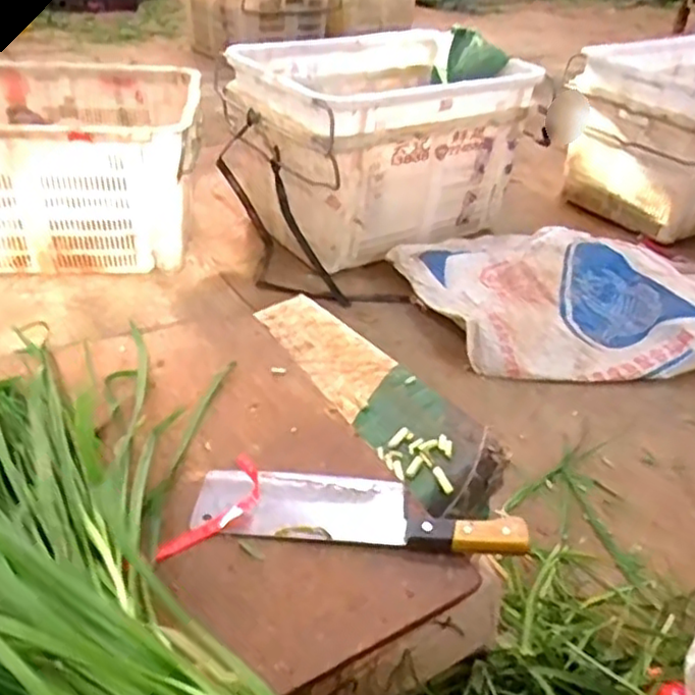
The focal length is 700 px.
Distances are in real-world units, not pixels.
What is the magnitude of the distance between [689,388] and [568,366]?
22.6cm

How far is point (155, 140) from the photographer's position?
1.379 m

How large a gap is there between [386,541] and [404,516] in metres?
0.029

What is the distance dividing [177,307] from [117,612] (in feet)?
3.794

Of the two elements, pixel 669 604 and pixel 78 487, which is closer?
pixel 78 487

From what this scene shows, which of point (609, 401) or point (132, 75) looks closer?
point (609, 401)

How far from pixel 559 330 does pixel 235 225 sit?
2.890 feet

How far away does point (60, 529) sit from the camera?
1.727 ft

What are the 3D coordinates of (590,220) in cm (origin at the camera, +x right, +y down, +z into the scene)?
(69.9, -36.5, 202.5)

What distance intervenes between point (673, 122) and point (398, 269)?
2.393 ft

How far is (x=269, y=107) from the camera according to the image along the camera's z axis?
1.488m

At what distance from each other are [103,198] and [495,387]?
34.17 inches

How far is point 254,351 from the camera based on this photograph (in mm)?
762

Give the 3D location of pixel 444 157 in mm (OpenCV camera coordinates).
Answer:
(218, -426, 1578)

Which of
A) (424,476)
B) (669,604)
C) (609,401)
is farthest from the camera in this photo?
(609,401)

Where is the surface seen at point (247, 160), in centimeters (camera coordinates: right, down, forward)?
(-23.6, -44.0, 165.5)

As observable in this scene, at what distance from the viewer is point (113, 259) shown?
4.997 feet

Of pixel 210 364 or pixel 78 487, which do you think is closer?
pixel 78 487

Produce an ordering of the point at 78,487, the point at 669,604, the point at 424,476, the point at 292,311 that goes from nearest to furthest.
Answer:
the point at 78,487 < the point at 424,476 < the point at 292,311 < the point at 669,604

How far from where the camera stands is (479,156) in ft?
5.343

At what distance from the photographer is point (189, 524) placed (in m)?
0.566

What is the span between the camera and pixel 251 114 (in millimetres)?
1537

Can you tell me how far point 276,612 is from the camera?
513 millimetres
